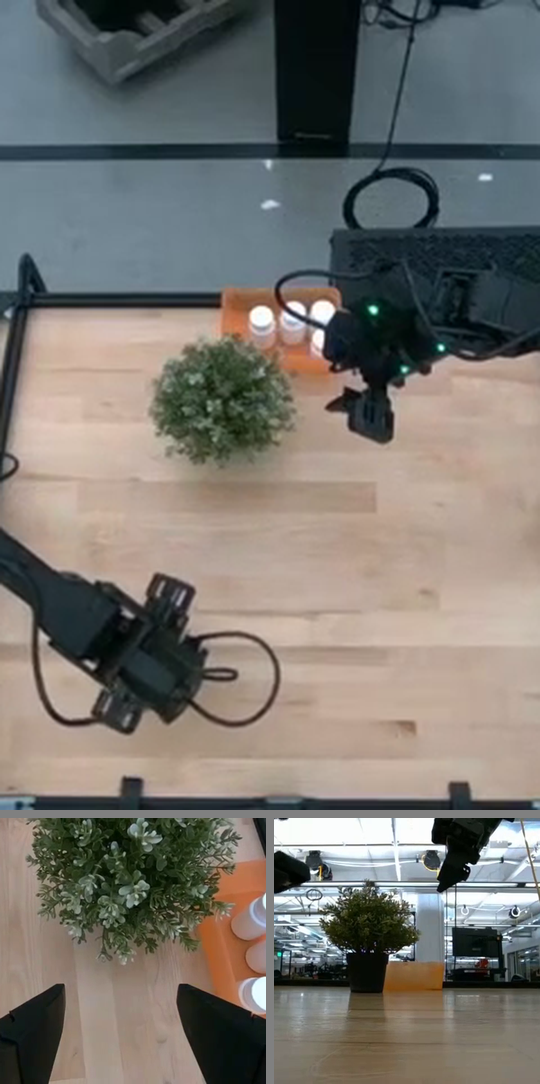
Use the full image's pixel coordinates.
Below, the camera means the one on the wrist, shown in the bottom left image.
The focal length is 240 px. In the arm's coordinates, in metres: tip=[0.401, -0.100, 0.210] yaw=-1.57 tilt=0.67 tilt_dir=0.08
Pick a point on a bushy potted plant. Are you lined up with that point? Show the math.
Bushy potted plant: pixel (133, 870)
Where the gripper would land if lowered straight down: (116, 1017)
Offset right in the picture ≈ 0.012 m
Offset up in the picture ≈ 0.090 m
Picture right, in the arm's axes = (cos(yaw), sin(yaw)) = (cos(-1.57), sin(-1.57)) = (0.001, -1.000)
Picture up, in the arm's axes = (-sin(yaw), cos(yaw)) = (1.000, 0.001)
Move = offset right × picture right + offset up × picture up = 0.012 × (0.001, -1.000) + 0.090 × (1.000, 0.001) = (0.090, -0.012) m
Target = tip + move = (0.401, -0.100) + (0.090, -0.012) = (0.491, -0.112) m
Distance to move = √(0.090² + (-0.012)²) = 0.091 m
Lined up (within 0.02 m)? 0.091 ≥ 0.02, so no
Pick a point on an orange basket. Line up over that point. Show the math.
Orange basket: pixel (225, 955)
Where the gripper would land if lowered straight down: (116, 1017)
Offset right in the picture ≈ 0.121 m
Offset up in the picture ≈ 0.063 m
Picture right, in the arm's axes = (cos(yaw), sin(yaw)) = (cos(-1.57), sin(-1.57)) = (0.001, -1.000)
Picture up, in the arm's axes = (-sin(yaw), cos(yaw)) = (1.000, 0.001)
Move = offset right × picture right + offset up × picture up = 0.121 × (0.001, -1.000) + 0.063 × (1.000, 0.001) = (0.063, -0.121) m
Target = tip + move = (0.401, -0.100) + (0.063, -0.121) = (0.464, -0.221) m
Distance to move = √(0.063² + (-0.121)²) = 0.136 m
Already lined up (within 0.02 m)? 0.136 ≥ 0.02, so no
